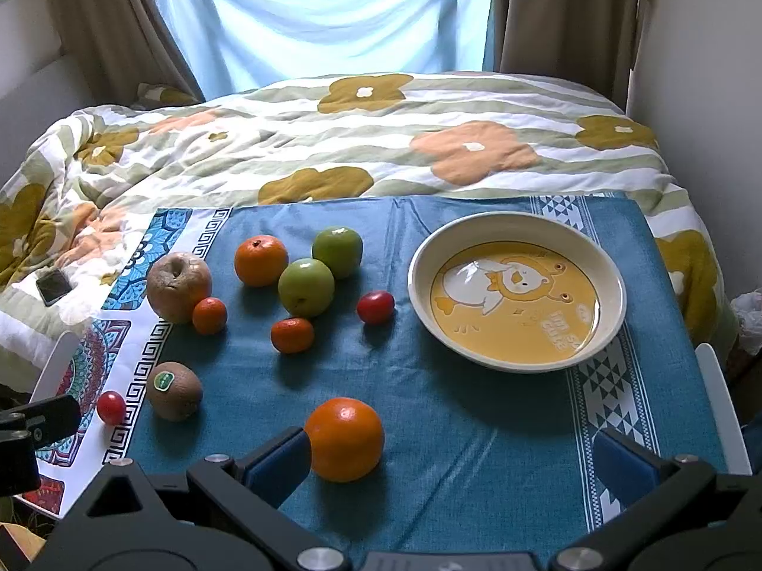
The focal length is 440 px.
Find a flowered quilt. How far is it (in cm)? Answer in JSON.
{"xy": [79, 205], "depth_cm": 81.6}
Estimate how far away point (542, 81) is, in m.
1.24
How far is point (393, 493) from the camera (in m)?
0.30
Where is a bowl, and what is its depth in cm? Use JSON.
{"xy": [513, 290], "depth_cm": 42.0}
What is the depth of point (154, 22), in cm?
108.8
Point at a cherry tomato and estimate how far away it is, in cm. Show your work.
Location: (375, 309)
Edge pixels: (357, 307), (394, 307)
Span in pixels = 394 - 357 = 37 px
True span ≈ 3.3 cm
Distance from the camera = focal length · true span / span in pixels = 440 · 3.3 / 37 = 39.2 cm
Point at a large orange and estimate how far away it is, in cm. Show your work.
Location: (345, 429)
Edge pixels: (338, 397), (353, 480)
Span in pixels = √((353 - 338)² + (480 - 397)²) = 84 px
True span ≈ 5.8 cm
Distance from the camera = focal length · true span / span in pixels = 440 · 5.8 / 84 = 30.4 cm
